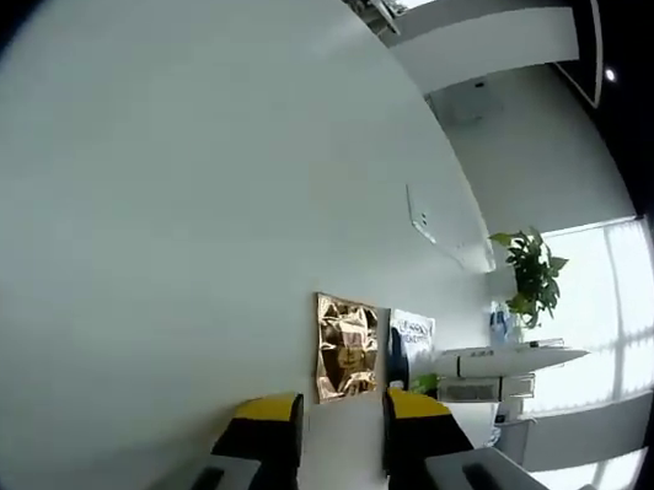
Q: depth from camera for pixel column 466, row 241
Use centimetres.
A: 61.0 centimetres
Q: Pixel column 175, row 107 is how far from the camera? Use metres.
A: 0.099 metres
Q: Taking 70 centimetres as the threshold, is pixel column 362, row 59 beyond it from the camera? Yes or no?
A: no
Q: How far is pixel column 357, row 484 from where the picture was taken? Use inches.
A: 4.8 inches
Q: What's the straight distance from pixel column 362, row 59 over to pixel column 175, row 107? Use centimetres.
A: 35.7 centimetres
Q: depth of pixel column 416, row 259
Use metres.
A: 0.279 metres
